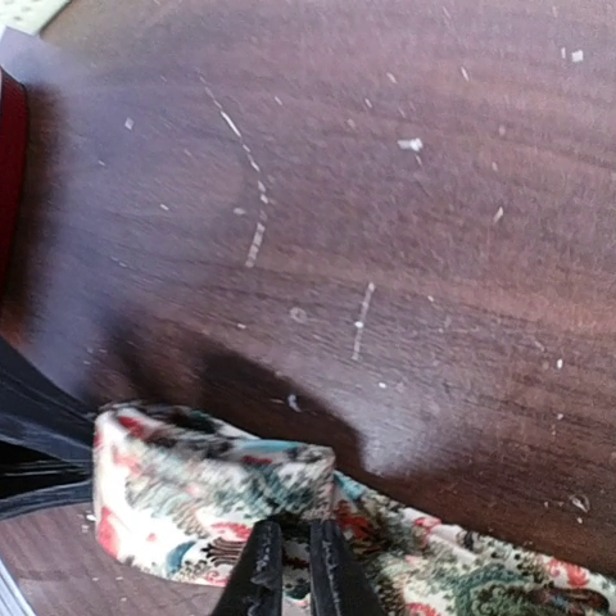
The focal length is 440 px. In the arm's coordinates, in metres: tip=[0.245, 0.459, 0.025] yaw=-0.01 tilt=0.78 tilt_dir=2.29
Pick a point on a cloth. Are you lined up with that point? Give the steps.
Cloth: pixel (186, 481)
Going straight down, the gripper lands at: (295, 539)
Gap right in the picture ≈ -0.018 m
Gap up in the picture ≈ 0.015 m
Picture right, in the arm's axes = (cos(yaw), sin(yaw)) = (cos(-0.01), sin(-0.01)) = (1.000, -0.010)
Picture up, in the arm's axes = (-sin(yaw), cos(yaw)) = (0.010, 1.000)
Move = gap right × picture right + gap up × picture up = -0.018 × (1.000, -0.010) + 0.015 × (0.010, 1.000) = (-0.018, 0.015) m
Target = tip + move = (0.245, 0.459) + (-0.018, 0.015) = (0.227, 0.474) m
Length of the move = √((-0.018)² + 0.015²) = 0.023 m
Lined up (within 0.02 m)? 0.023 ≥ 0.02, so no
